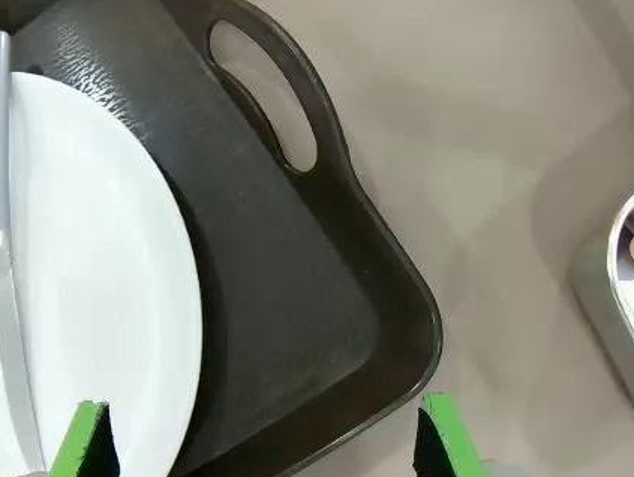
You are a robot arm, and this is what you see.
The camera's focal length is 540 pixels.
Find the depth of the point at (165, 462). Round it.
8 in

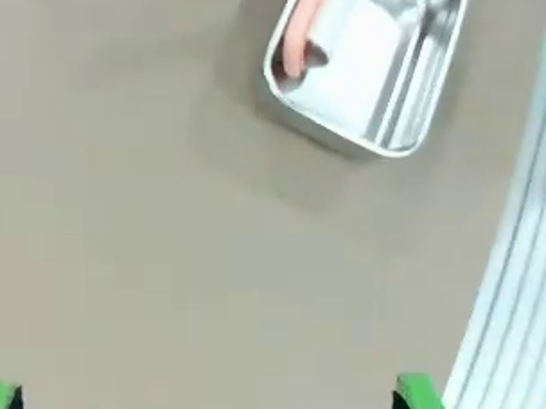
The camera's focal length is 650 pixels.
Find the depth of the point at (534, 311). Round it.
28 in

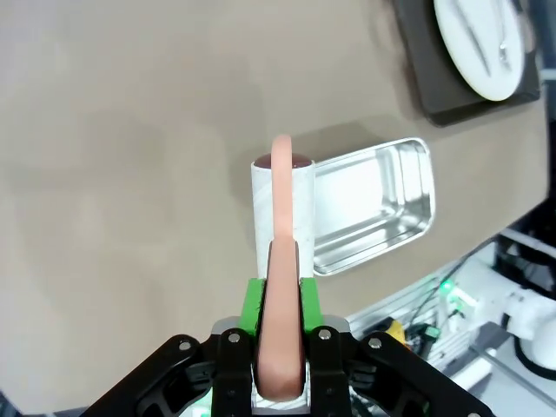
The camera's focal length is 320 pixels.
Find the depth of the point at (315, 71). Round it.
13 in

